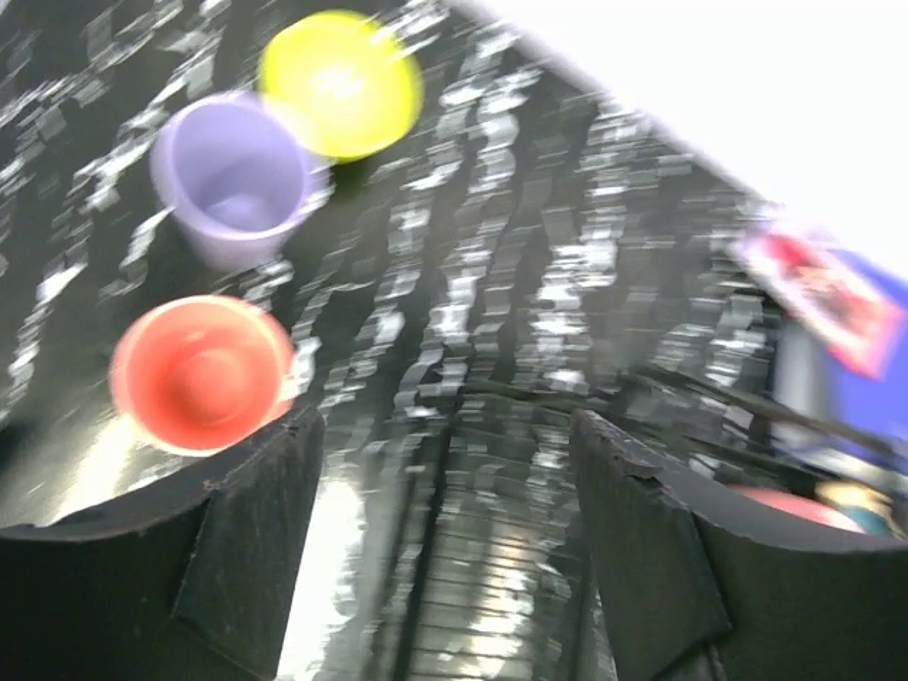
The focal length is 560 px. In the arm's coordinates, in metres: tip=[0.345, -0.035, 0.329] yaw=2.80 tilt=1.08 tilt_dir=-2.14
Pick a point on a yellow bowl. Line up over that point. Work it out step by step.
Yellow bowl: at (335, 67)
Going straight down, the gripper lands at: (294, 431)
Error right in the picture: about 0.009 m
Error up in the picture: about 0.296 m
Picture right, in the arm's axes = (cos(yaw), sin(yaw)) = (cos(2.80), sin(2.80)) = (-0.942, 0.335)
Picture up, in the arm's axes = (-sin(yaw), cos(yaw)) = (-0.335, -0.942)
Move = error right * picture right + error up * picture up = 0.009 * (-0.942, 0.335) + 0.296 * (-0.335, -0.942) = (-0.108, -0.276) m
New position = tip + move = (0.345, -0.035) + (-0.108, -0.276) = (0.237, -0.311) m
Distance to move = sqrt((-0.108)^2 + (-0.276)^2) = 0.296 m
Lined up already (within 0.02 m)? 0.296 >= 0.02, so no
